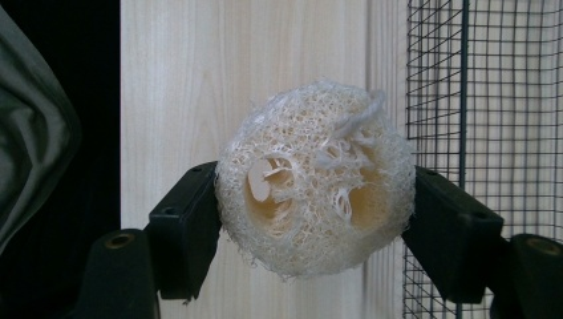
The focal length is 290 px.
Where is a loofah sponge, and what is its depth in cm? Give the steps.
Position in the image: (315, 182)
Edge pixels: (223, 226), (400, 138)
Size in the image = √((400 - 223)² + (226 - 138)²) = 198 px
Actual size ≈ 5.9 cm
Depth = focal length × actual size / size in the image = 290 × 5.9 / 198 = 8.6 cm
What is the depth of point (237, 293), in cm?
24.7
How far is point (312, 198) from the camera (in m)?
0.080
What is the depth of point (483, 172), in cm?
26.5
